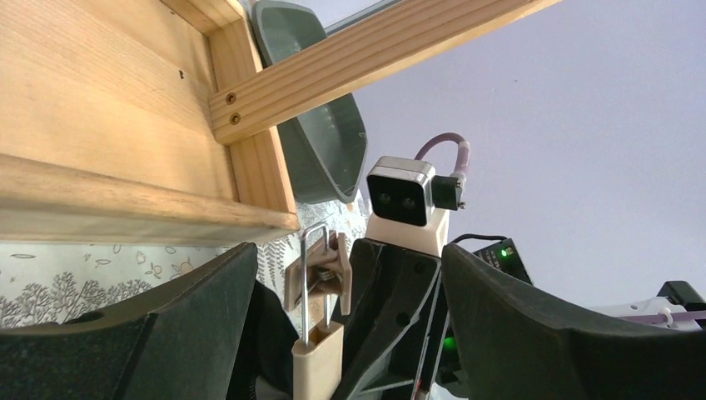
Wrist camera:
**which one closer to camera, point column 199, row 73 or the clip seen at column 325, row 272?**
the clip seen at column 325, row 272

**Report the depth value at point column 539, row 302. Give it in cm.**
approximately 8.5 cm

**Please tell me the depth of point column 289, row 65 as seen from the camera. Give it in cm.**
approximately 30.7 cm

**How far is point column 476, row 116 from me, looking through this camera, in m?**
approximately 0.768 m

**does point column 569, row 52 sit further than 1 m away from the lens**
no

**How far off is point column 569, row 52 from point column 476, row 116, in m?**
approximately 0.215 m

